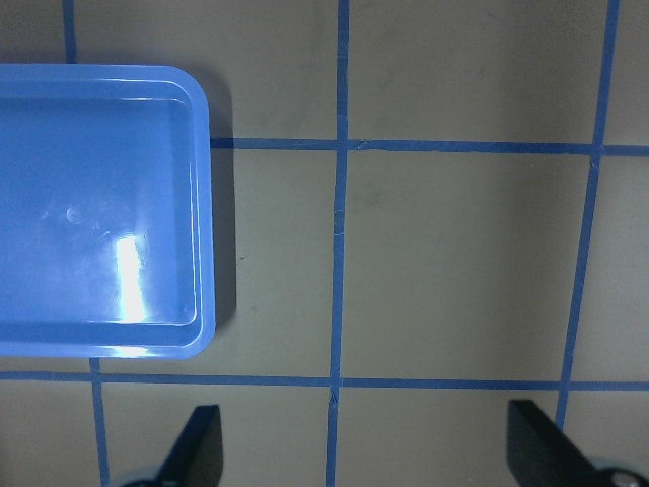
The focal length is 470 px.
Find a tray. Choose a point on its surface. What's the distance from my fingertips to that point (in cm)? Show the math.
Where the fingertips would meet: pixel (362, 416), depth ≈ 16.0 cm
Tray: pixel (90, 203), depth ≈ 44.5 cm
Forward = object depth - fingertip depth = 44.5 - 16.0 = 28.5 cm
Right of the fingertips ≈ -23.9 cm
Down from the fingertips ≈ -9.5 cm
Distance = sqrt(forward^2 + right^2 + down^2) = sqrt(28.5^2 + (-23.9)^2 + (-9.5)^2) = 38.4 cm
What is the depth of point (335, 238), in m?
0.454
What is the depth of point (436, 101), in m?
0.429
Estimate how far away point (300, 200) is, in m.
0.447
